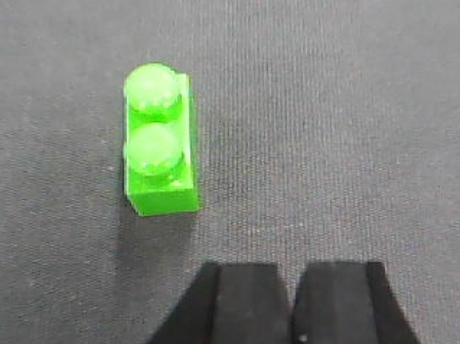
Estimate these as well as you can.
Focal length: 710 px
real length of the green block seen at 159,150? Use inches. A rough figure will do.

3 in

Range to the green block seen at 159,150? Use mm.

321 mm

